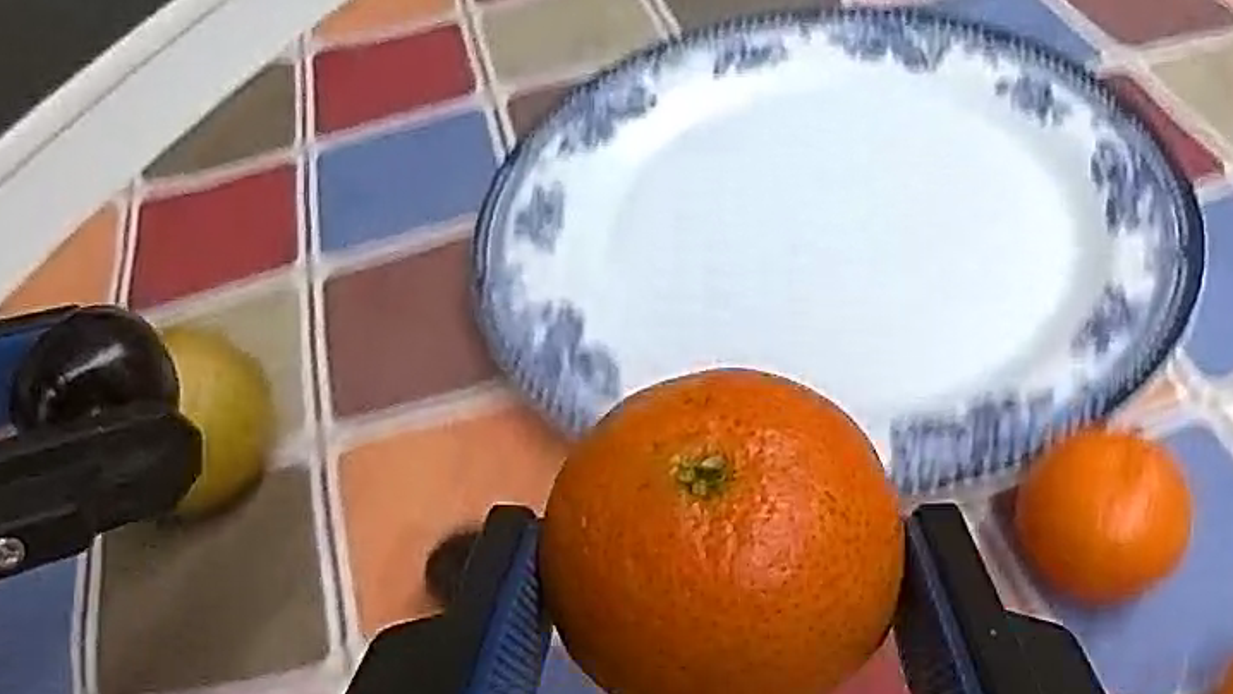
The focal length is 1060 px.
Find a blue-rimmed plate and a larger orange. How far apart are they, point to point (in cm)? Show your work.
Blue-rimmed plate: at (921, 217), depth ≈ 32.0 cm
Larger orange: at (720, 526), depth ≈ 10.0 cm
Gap across the image ≈ 7.1 cm
Depth gap = 32.0 - 10.0 = 22.0 cm
Straight-line distance = √(gap across the image² + depth gap²) = √(7.1² + 22.0²) = 23.1 cm
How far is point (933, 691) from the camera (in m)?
0.094
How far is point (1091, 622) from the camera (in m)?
0.218
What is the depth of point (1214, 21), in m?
0.397
